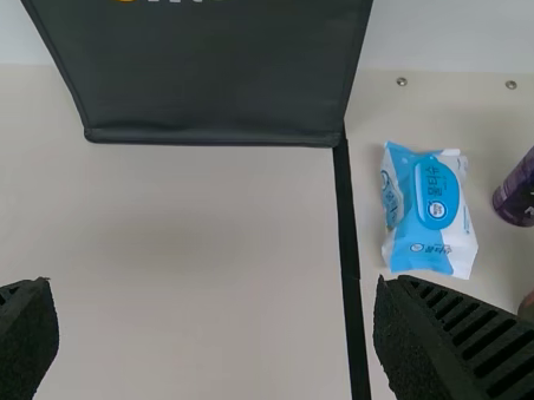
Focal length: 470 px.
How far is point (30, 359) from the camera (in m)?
0.099
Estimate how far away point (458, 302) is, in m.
0.097
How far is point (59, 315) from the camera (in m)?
0.453
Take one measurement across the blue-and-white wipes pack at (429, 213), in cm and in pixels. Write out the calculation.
True size ≈ 12.1 cm
Endpoints: (428, 153), (430, 270)
Size in pixels = √((430 − 428)² + (270 − 153)²) = 117 px
